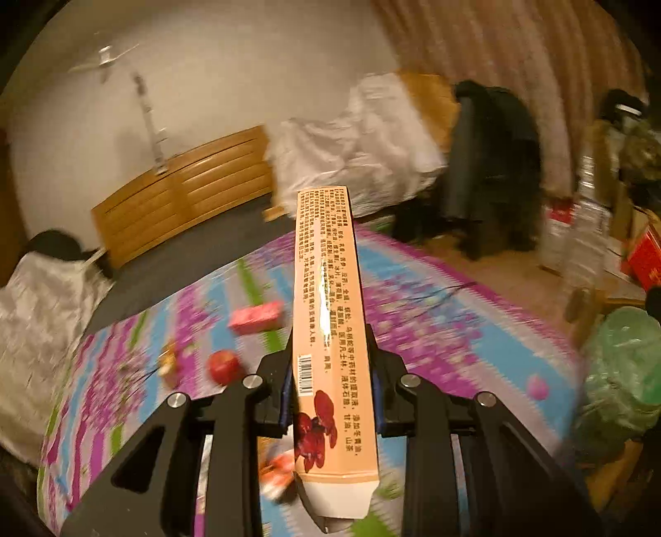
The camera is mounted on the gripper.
(1) point column 318, row 481 further than 2 inches from cam
1. No
2. Yes
Solution: 2. Yes
(2) Kindly provide the distance between the wooden headboard at column 178, row 198 and the red apple at column 224, row 367.
1. 17.6 inches
2. 33.1 inches
3. 62.2 inches
4. 9.4 inches
Solution: 3. 62.2 inches
(3) What's the z-distance of the long narrow orange box at column 326, row 298 from the camera?
1. 8.1 inches
2. 0.9 inches
3. 1.9 inches
4. 4.0 inches
Solution: 4. 4.0 inches
(4) Find the distance between the red apple at column 224, row 367 and the camera.
1. 31.2 inches
2. 110.8 inches
3. 16.5 inches
4. 58.8 inches
Solution: 3. 16.5 inches
(5) Estimate, in the real 3D scene, the distance from the long narrow orange box at column 326, row 298 to the pink box at column 256, row 316.
1. 19.7 inches
2. 9.8 inches
3. 79.7 inches
4. 39.7 inches
Solution: 1. 19.7 inches
(6) For the pink box at column 256, row 316 and the wooden headboard at column 178, row 198, whose distance to the camera is larger?
1. the wooden headboard
2. the pink box
Solution: 1. the wooden headboard
